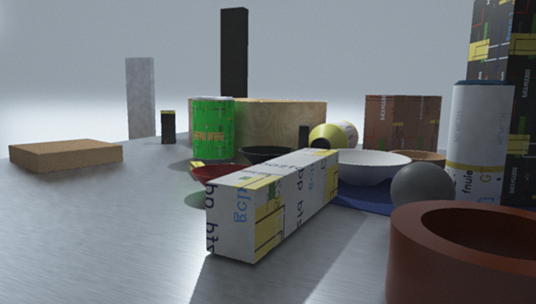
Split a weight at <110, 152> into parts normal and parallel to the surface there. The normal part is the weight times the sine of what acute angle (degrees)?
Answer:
~0 deg
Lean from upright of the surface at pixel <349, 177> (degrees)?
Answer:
~51 deg
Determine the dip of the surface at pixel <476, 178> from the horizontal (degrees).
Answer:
~90 deg
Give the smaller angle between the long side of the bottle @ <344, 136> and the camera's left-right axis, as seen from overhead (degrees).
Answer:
~66 deg
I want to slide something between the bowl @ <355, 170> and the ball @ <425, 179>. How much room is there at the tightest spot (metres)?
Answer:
~0.06m
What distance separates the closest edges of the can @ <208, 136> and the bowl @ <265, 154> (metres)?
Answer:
~0.03m
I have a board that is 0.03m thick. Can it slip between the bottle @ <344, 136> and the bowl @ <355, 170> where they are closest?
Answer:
No
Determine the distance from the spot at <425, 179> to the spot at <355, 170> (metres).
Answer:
~0.13m
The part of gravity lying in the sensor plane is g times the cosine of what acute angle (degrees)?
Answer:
~9 deg
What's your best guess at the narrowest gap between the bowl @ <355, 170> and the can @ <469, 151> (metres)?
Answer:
~0.05m
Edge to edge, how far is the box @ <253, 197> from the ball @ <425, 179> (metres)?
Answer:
~0.07m
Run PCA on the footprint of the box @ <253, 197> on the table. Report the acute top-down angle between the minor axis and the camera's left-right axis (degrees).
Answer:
~27 deg
